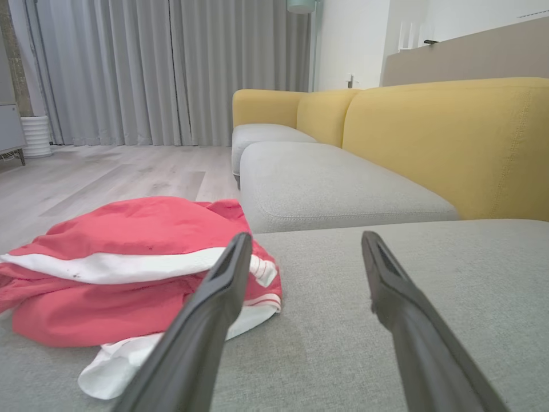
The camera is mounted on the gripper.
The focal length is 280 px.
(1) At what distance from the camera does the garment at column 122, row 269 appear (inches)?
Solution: It's roughly 9.2 in from the lens.
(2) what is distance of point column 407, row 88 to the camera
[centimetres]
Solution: Somewhere near 110.3 cm.
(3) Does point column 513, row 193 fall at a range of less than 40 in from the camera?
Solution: yes
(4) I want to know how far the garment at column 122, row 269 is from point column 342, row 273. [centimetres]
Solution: Straight line: 22.1 cm.
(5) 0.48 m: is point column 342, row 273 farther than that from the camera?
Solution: no
